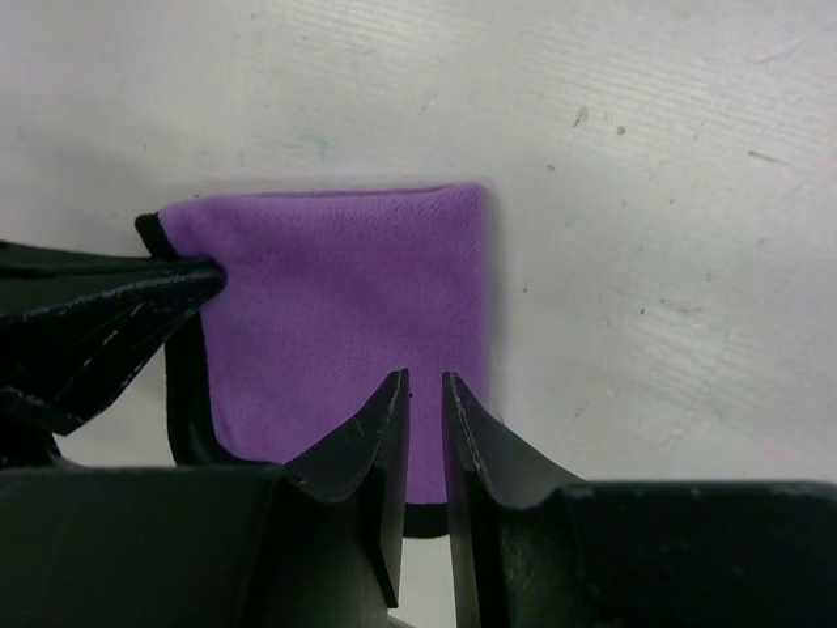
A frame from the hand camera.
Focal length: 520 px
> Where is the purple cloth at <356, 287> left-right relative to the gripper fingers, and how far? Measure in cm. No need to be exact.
Should be 3 cm to the left.
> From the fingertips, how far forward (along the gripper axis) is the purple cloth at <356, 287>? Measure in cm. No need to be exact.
The purple cloth at <356, 287>: 7 cm.
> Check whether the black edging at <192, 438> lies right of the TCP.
no
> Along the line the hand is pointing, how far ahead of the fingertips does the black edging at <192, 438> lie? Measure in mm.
It's 33 mm.
